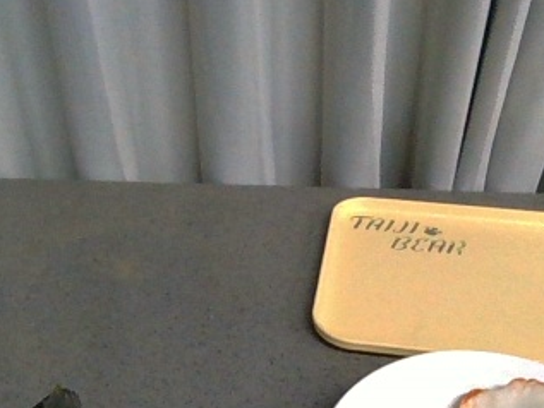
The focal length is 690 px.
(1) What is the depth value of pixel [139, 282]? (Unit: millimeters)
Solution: 572mm.
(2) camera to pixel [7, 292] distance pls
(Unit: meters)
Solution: 0.56m.
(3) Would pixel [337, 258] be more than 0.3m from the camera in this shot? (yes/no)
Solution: Yes.
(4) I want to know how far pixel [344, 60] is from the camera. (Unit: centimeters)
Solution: 66cm.
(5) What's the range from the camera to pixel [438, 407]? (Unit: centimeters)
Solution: 41cm.
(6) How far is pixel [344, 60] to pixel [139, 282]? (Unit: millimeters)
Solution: 280mm.
